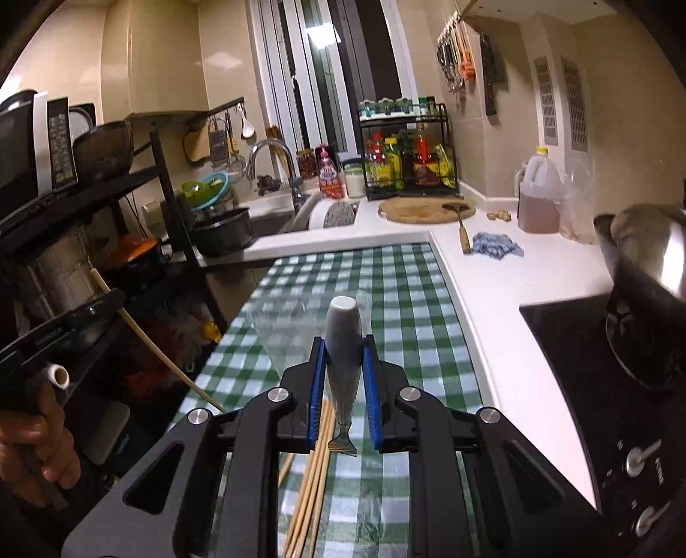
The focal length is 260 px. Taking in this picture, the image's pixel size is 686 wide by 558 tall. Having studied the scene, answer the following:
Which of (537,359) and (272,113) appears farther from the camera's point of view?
(272,113)

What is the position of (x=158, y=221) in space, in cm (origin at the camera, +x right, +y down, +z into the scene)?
(-88.1, -28.4, 101.0)

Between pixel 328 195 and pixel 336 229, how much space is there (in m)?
0.433

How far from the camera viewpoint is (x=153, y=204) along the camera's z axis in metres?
0.978

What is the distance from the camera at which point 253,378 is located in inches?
16.28

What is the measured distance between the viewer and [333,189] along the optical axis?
1.180m

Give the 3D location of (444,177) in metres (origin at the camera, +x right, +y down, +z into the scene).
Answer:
(0.432, -0.441, 1.002)

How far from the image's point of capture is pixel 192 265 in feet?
2.788

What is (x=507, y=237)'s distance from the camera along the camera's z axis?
542 millimetres

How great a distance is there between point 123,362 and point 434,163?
4.554 feet

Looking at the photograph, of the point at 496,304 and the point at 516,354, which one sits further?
the point at 496,304

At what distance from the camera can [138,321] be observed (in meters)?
0.622

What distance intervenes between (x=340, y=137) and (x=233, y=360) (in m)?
1.188

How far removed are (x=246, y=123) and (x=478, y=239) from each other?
1.204m

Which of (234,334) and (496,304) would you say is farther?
(234,334)

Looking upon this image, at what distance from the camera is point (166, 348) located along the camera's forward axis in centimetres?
74.6

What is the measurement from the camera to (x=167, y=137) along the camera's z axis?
1.023 m

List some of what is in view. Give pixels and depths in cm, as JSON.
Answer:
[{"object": "small metal utensil", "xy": [343, 344], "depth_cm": 10.9}, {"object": "cloth", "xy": [407, 300], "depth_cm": 53.5}]
